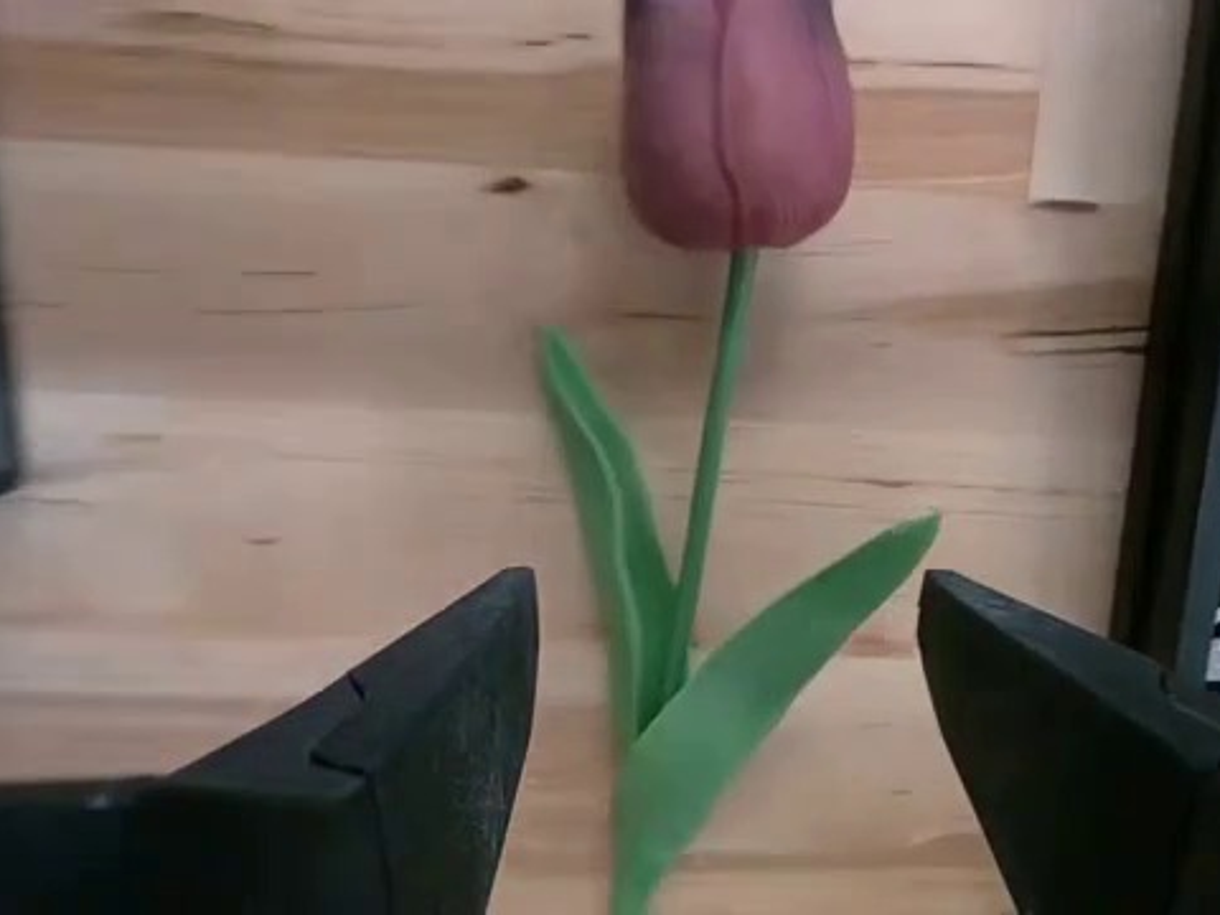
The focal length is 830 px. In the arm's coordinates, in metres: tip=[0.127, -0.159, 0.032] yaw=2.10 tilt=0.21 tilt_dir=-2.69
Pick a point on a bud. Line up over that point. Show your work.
Bud: at (735, 115)
Spot straight below the gripper: (718, 519)
Gap right in the image: about -0.001 m
Gap up in the image: about 0.064 m
Image right, in the arm's axes = (cos(yaw), sin(yaw)) = (cos(2.10), sin(2.10)) = (-0.505, 0.863)
Image up, in the arm's axes = (-sin(yaw), cos(yaw)) = (-0.863, -0.505)
Move = gap right * image right + gap up * image up = -0.001 * (-0.505, 0.863) + 0.064 * (-0.863, -0.505) = (-0.055, -0.033) m
Goal = tip + move = (0.127, -0.159) + (-0.055, -0.033) = (0.072, -0.192) m
Length of the move = sqrt((-0.055)^2 + (-0.033)^2) = 0.064 m
Already lined up (within 0.02 m)? 0.064 >= 0.02, so no
